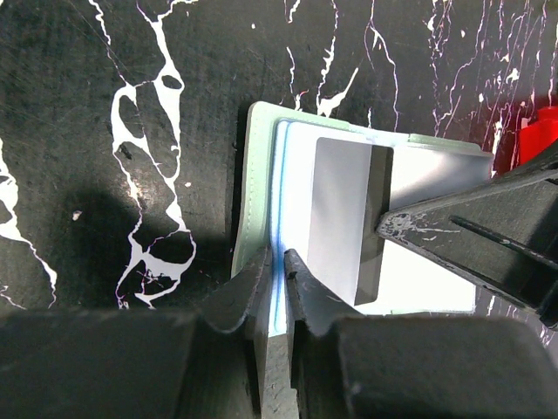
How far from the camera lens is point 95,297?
0.118 m

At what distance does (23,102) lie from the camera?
0.330ft

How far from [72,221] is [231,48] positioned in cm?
8.7

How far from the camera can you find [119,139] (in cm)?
11.6

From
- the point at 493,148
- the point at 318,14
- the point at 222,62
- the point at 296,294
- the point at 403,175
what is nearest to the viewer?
the point at 296,294

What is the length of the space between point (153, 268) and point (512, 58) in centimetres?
30.5

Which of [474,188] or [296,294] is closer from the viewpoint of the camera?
[296,294]

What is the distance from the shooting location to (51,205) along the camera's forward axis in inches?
4.23

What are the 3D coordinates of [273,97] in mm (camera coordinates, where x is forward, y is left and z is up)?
(148, 3, 50)

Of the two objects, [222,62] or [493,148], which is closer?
[222,62]

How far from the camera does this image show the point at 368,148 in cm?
17.3

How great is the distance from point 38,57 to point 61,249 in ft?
0.195

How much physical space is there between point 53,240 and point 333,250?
4.59 inches

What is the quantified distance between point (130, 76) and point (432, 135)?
0.181 meters

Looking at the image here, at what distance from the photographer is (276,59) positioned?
5.80 inches

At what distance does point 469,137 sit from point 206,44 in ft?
0.660

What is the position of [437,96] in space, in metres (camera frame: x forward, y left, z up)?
(0.216, -0.101, 0.074)

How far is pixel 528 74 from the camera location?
11.27 inches

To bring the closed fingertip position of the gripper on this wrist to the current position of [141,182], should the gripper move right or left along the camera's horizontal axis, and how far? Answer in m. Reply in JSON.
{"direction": "left", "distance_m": 0.048}

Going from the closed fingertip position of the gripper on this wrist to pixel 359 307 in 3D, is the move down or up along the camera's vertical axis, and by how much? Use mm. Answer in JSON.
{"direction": "down", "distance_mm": 33}

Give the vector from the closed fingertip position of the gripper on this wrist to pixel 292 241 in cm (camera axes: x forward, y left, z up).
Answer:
(0.5, -0.7, 0.6)

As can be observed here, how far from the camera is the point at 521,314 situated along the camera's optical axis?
0.341 metres

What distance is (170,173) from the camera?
127mm

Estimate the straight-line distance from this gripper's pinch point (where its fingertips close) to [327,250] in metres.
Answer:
0.030

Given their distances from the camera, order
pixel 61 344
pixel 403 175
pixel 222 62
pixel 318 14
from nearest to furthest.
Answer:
pixel 61 344 → pixel 222 62 → pixel 318 14 → pixel 403 175

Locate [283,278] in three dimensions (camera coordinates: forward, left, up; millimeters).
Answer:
(151, -2, -29)

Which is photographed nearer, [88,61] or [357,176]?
[88,61]
